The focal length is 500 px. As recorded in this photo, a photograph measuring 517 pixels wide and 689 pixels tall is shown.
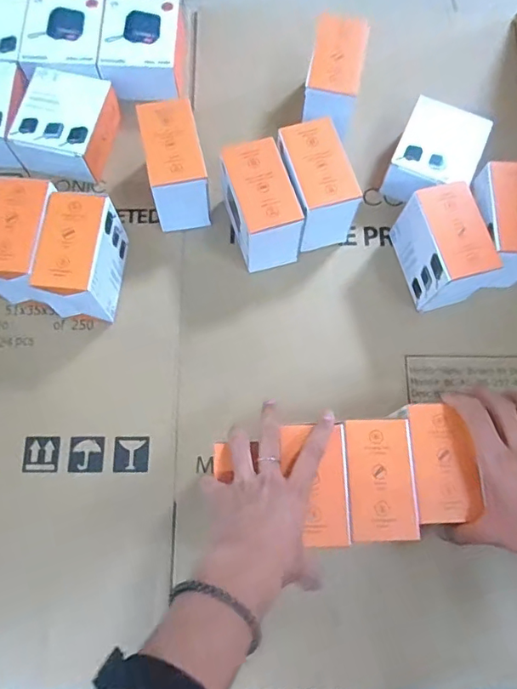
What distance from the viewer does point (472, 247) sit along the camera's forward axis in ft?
1.776

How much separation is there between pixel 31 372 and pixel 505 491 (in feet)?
1.693

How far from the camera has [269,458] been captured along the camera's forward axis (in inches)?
17.65

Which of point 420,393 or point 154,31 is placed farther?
point 154,31

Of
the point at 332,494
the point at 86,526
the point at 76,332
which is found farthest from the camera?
the point at 76,332

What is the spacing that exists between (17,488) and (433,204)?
1.814 feet

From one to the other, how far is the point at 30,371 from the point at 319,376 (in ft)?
1.132

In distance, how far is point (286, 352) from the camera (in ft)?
2.052

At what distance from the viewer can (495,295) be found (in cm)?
64.7

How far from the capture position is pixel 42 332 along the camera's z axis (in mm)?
611

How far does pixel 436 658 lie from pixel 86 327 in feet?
1.761

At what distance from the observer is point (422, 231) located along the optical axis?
56.3cm

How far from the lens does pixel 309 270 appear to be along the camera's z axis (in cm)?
63.1

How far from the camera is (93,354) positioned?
0.602 meters

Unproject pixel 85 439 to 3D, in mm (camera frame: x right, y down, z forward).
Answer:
(-198, 108, 577)

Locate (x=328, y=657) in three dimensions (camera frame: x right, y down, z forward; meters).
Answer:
(0.075, 0.332, 0.536)

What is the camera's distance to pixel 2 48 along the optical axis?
650mm

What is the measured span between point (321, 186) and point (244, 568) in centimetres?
40.0

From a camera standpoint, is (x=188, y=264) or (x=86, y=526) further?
(x=188, y=264)

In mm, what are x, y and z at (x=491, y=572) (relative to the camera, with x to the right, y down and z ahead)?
(245, 240, 533)

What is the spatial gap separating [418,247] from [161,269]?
31.1 centimetres

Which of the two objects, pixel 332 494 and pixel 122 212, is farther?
pixel 122 212

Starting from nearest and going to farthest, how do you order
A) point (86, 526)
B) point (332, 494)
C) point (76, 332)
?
1. point (332, 494)
2. point (86, 526)
3. point (76, 332)
